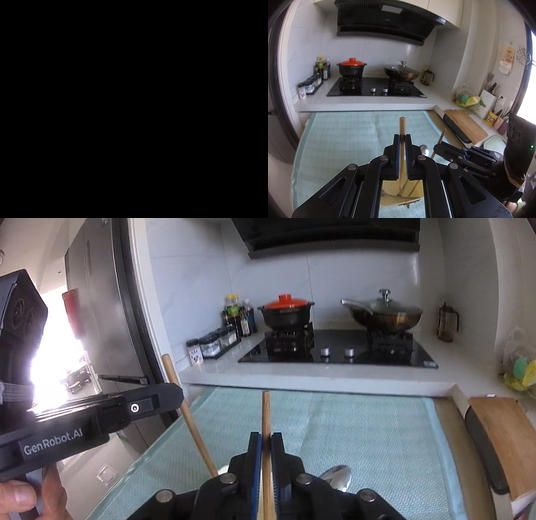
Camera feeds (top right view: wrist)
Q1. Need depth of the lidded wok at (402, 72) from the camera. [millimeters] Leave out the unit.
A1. 732

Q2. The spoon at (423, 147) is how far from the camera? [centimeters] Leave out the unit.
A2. 29.3

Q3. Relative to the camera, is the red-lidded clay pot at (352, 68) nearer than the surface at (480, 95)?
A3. Yes

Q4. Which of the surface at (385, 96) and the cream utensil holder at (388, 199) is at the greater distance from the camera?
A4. surface at (385, 96)

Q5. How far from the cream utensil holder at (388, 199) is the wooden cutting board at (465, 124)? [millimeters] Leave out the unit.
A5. 599

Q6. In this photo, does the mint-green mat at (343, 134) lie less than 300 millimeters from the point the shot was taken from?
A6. No

